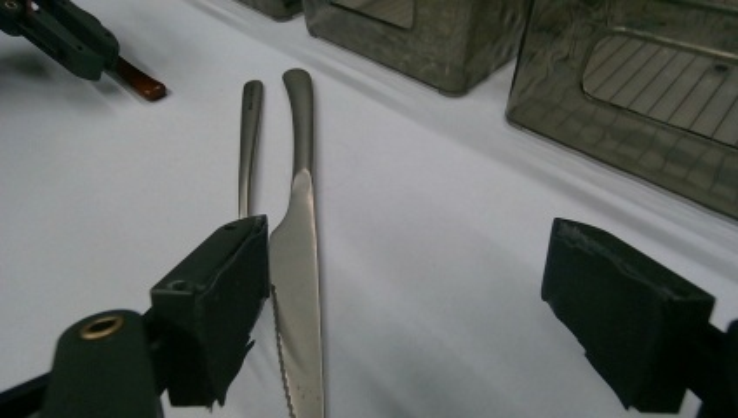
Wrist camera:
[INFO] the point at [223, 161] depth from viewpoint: 0.207 m.
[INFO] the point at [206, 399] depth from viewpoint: 0.067 m.
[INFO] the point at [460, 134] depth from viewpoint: 0.201 m.
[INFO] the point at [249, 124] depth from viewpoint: 0.220 m.
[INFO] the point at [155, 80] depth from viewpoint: 0.259 m.
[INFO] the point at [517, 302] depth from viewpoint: 0.137 m.
